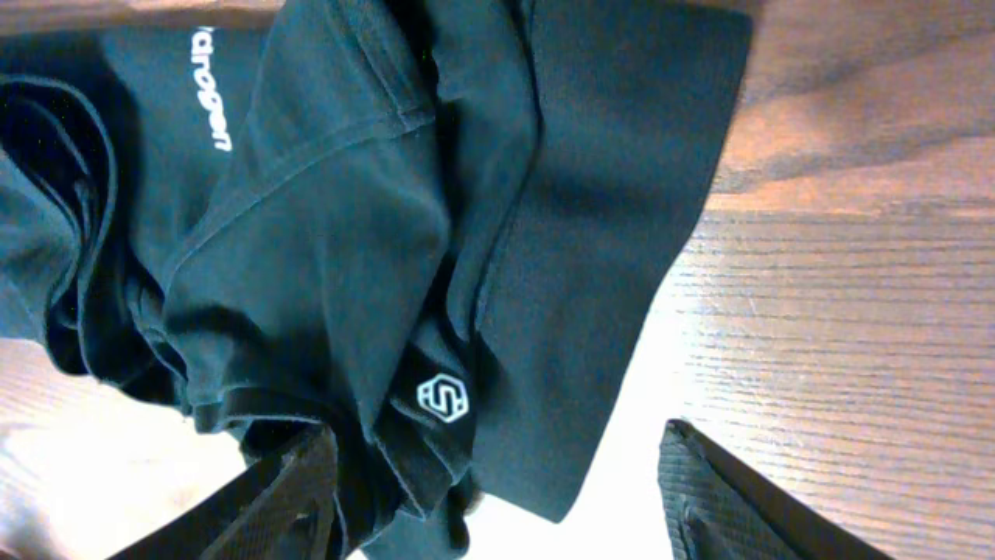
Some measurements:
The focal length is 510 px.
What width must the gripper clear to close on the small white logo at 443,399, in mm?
Edge to edge, the small white logo at 443,399 spans 15 millimetres.
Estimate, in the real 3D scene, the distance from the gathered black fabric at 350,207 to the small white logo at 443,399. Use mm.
Straight-line distance, the gathered black fabric at 350,207 to the small white logo at 443,399: 77 millimetres.
